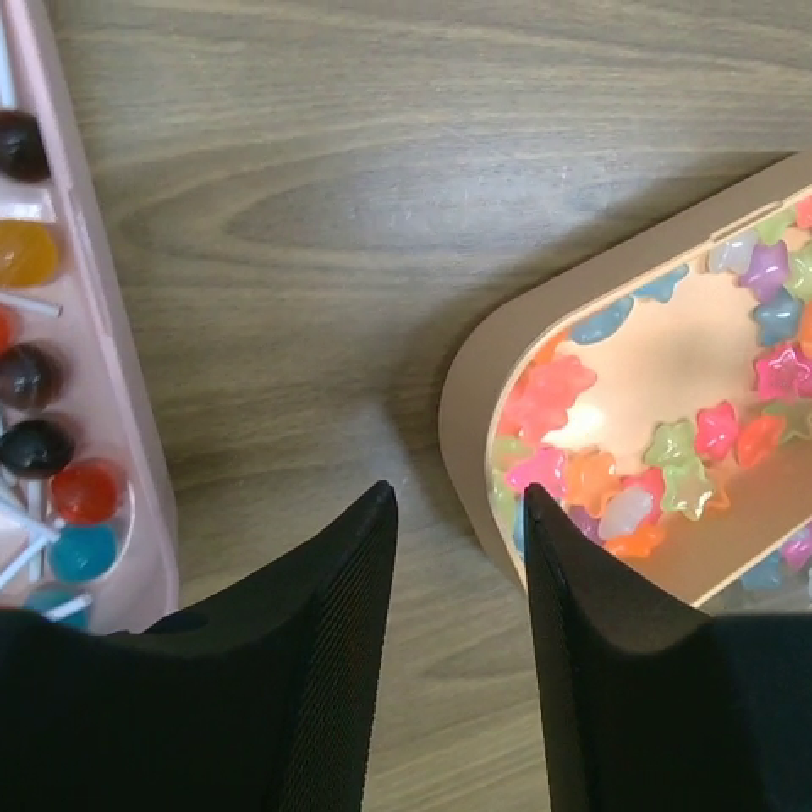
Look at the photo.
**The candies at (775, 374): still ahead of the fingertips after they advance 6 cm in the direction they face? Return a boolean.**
true

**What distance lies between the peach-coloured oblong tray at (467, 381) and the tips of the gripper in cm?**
3 cm

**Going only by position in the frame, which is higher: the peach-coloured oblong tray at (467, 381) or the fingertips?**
the peach-coloured oblong tray at (467, 381)

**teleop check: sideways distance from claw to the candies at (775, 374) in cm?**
right by 11 cm

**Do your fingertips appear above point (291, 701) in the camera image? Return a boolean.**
true

